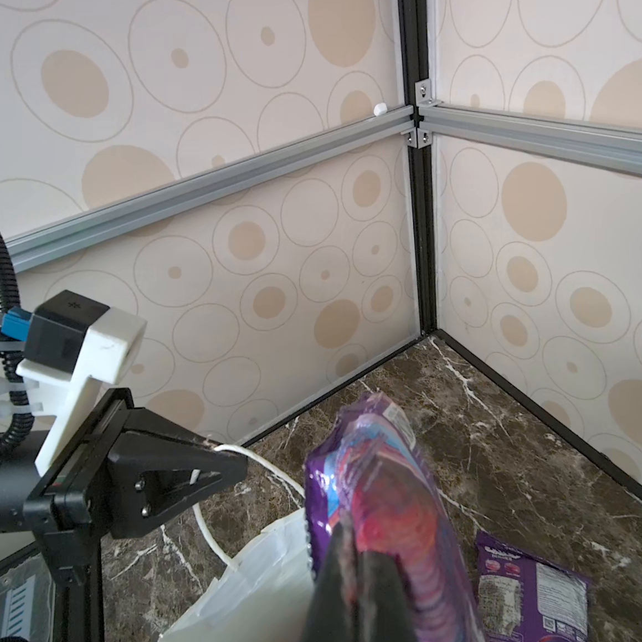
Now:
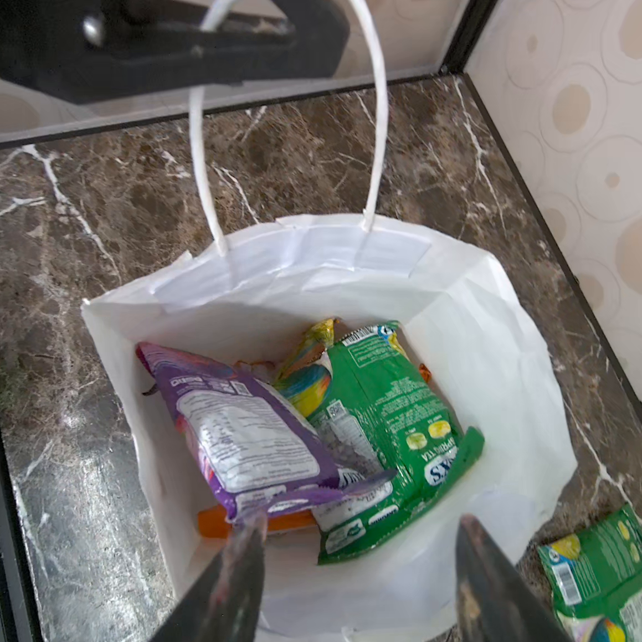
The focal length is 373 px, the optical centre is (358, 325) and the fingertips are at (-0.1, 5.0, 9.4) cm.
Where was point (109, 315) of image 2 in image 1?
[176, 641]
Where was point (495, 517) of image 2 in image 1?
out of view
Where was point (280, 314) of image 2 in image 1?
[304, 592]
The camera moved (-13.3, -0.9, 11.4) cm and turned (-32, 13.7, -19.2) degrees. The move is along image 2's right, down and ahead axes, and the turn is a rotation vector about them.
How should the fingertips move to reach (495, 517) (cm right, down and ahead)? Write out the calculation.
In image 1: out of view, so can't triangulate
Depth by eye ≈ 20.3 cm
Right of the camera ≈ 7.5 cm
Down from the camera ≈ 9.8 cm
Offset = (right, down, depth) - fingertips = (7.5, 9.8, 20.3) - (-0.1, 5.0, 9.4) = (7.6, 4.8, 10.9) cm
Between the fingers? no
